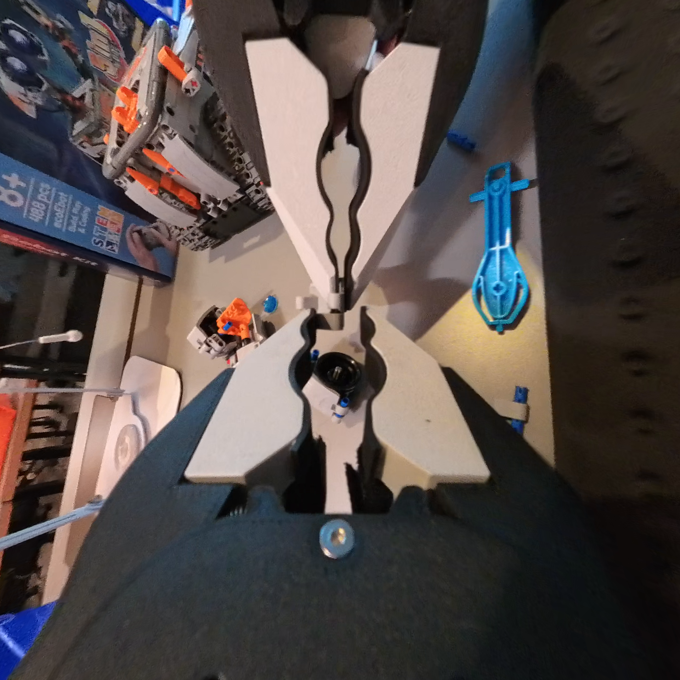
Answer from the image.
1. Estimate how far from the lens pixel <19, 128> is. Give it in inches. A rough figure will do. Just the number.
10
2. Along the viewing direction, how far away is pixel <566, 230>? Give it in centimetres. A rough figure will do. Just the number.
13
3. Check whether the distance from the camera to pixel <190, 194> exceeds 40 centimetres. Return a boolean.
False
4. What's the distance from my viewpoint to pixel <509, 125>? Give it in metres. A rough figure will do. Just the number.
0.17
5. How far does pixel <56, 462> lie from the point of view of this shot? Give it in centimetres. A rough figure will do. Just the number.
222
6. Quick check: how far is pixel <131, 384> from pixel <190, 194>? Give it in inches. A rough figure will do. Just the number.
11
